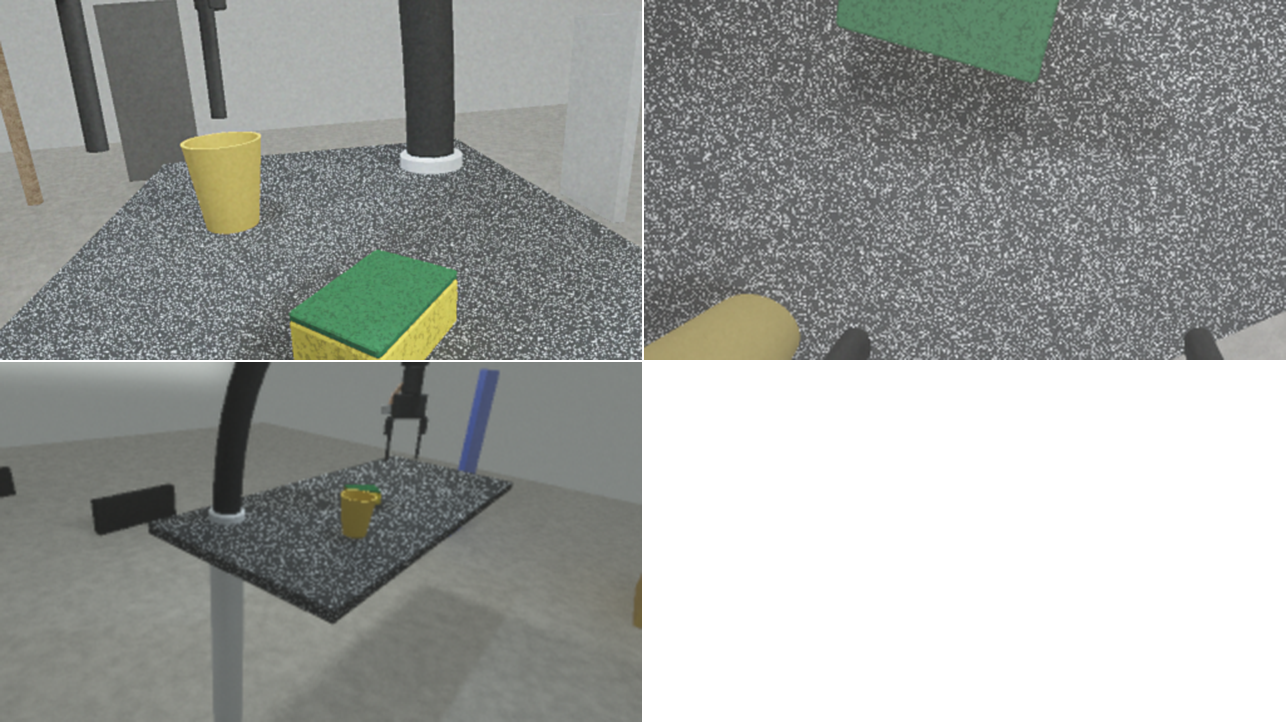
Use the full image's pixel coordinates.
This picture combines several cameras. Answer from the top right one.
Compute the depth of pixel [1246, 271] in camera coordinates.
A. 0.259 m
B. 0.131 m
A. 0.259 m
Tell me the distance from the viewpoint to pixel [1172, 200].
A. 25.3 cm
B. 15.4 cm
A. 25.3 cm
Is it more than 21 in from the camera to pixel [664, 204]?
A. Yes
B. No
B. No
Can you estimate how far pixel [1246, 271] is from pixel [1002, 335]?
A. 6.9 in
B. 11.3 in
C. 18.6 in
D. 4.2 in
A. 6.9 in
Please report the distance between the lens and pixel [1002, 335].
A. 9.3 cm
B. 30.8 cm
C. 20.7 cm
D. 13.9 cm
B. 30.8 cm
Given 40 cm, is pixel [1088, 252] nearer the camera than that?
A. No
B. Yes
B. Yes
